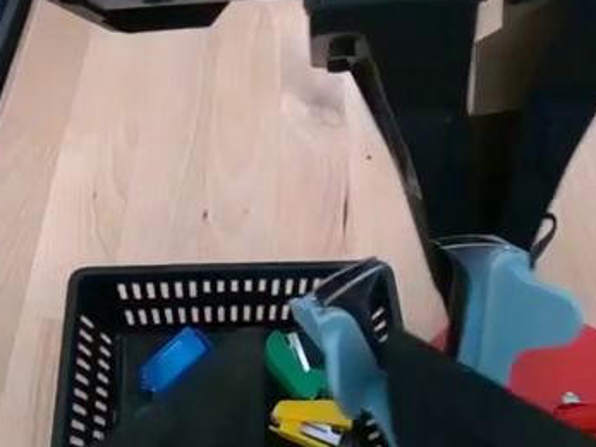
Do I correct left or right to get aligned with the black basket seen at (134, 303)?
Left.
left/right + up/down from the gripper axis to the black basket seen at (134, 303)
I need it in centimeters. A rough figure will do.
8 centimetres to the left, 6 centimetres down.
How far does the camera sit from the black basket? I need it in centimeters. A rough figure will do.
28 centimetres.
